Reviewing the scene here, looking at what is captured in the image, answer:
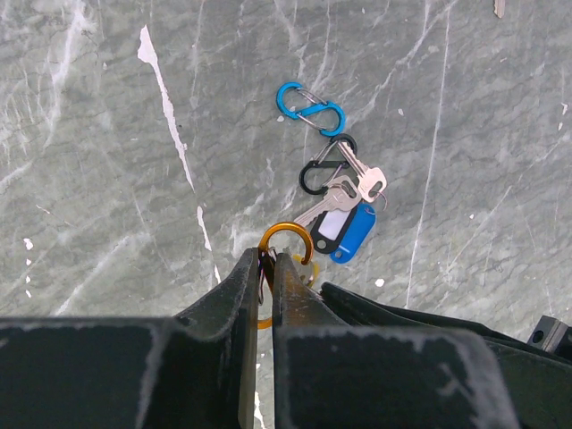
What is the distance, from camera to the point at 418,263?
28.2cm

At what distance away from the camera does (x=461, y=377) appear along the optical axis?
3.3 cm

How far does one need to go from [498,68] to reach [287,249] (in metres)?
0.226

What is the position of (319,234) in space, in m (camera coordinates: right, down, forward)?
(0.024, 0.012, 0.243)

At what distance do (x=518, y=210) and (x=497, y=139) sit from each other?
0.218 ft

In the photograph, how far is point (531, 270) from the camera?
31.5cm

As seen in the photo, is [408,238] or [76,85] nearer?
[76,85]

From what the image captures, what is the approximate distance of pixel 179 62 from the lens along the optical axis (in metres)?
0.217

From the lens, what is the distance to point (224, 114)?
228mm

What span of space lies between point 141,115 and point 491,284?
309 mm

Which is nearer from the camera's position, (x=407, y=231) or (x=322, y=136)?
(x=322, y=136)

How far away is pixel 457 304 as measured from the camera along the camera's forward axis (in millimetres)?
297

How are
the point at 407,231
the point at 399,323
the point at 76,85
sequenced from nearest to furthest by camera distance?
the point at 399,323 → the point at 76,85 → the point at 407,231

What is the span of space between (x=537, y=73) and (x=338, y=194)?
20.8 centimetres

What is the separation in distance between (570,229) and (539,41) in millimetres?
170

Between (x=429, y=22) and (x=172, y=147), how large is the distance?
0.688ft

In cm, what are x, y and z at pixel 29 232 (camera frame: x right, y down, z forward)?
(-15.2, 1.0, 20.6)

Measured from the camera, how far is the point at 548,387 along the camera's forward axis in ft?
0.298

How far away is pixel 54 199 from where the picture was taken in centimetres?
20.7

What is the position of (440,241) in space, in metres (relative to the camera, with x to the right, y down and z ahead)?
(0.127, 0.020, 0.285)

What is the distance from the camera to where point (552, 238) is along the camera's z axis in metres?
0.318

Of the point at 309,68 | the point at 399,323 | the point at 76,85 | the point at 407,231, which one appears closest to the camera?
the point at 399,323
